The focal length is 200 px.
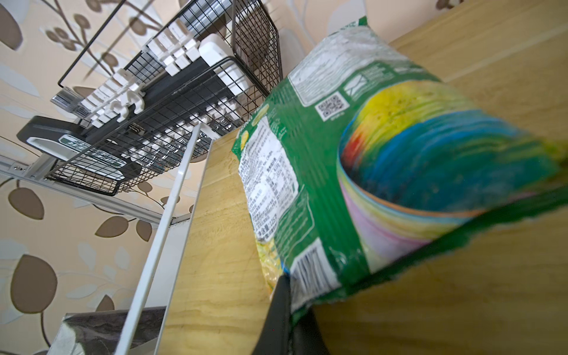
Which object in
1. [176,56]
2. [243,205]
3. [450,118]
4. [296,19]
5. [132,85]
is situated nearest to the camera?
[450,118]

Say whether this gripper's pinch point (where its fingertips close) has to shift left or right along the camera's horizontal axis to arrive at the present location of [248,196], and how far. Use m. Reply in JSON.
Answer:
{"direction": "left", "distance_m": 0.024}

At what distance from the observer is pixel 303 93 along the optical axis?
0.11 metres

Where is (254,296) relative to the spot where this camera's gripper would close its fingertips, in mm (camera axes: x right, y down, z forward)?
(-20, 17, 21)

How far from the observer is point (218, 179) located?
19.1cm

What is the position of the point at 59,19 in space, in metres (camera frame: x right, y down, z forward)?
(-0.345, -0.213, 0.296)

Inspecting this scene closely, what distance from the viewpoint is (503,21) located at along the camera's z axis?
0.11 metres

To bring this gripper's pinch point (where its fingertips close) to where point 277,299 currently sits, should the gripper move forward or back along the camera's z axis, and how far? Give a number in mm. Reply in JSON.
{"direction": "back", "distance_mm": 19}

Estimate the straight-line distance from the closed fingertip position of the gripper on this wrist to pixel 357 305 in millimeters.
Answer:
31

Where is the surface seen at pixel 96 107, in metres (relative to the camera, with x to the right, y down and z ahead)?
(-0.220, -0.069, 0.225)

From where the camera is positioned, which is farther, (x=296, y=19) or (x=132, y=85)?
(x=296, y=19)

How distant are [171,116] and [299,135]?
194 mm

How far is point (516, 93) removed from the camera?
9.2cm

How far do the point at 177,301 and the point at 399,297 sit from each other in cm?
15.0

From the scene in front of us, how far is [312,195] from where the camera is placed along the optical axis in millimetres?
82

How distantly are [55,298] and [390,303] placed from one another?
93.4cm

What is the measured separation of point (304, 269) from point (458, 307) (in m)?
0.05

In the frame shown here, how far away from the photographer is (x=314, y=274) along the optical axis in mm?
74

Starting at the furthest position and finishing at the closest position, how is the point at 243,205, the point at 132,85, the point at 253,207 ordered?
the point at 132,85
the point at 243,205
the point at 253,207

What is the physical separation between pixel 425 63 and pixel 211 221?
0.624 ft

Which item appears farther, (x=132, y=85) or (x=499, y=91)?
(x=132, y=85)

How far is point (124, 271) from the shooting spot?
0.73 meters

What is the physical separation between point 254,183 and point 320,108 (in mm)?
54

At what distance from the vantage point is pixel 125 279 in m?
0.73

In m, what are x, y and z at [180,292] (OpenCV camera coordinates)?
(-0.083, 0.084, 0.149)

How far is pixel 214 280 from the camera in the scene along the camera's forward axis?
13.6 cm

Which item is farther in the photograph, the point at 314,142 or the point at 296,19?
the point at 296,19
